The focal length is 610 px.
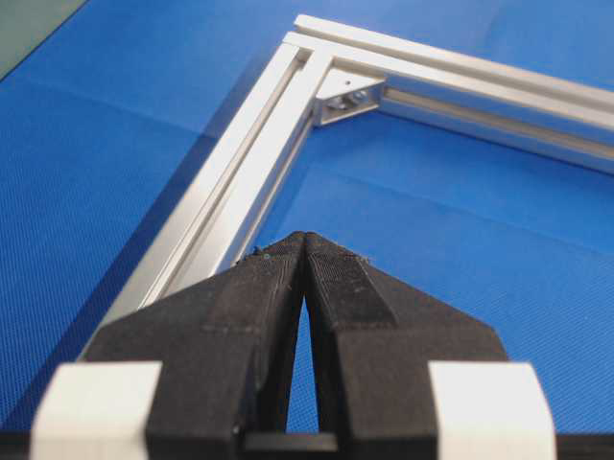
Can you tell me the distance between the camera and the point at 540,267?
0.916 ft

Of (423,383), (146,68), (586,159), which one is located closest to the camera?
(423,383)

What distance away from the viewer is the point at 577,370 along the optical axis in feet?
0.811

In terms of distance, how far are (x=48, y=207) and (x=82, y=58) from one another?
0.117 metres

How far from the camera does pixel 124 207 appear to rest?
0.956ft

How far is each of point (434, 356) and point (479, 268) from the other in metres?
0.217

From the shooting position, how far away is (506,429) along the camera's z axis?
6.1cm

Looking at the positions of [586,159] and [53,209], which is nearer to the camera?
[53,209]

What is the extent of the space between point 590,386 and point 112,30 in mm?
330

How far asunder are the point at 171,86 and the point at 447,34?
18.1cm

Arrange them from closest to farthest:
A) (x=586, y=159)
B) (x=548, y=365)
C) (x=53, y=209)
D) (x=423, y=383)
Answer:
(x=423, y=383) → (x=548, y=365) → (x=53, y=209) → (x=586, y=159)

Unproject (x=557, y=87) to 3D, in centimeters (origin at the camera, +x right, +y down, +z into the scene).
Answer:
(13.7, -7.3, 31.8)

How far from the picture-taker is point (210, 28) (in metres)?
0.388

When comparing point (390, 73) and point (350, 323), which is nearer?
point (350, 323)

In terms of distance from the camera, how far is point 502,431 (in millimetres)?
61

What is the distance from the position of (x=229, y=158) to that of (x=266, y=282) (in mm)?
183

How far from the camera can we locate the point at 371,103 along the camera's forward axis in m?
0.338

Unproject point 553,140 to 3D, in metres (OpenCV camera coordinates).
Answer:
(0.134, -0.045, 0.318)

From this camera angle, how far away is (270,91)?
31.4cm

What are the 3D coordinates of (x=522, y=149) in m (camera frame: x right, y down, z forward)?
(0.122, -0.041, 0.328)

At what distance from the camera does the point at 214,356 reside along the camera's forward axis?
0.071 m

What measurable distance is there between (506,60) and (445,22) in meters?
0.051
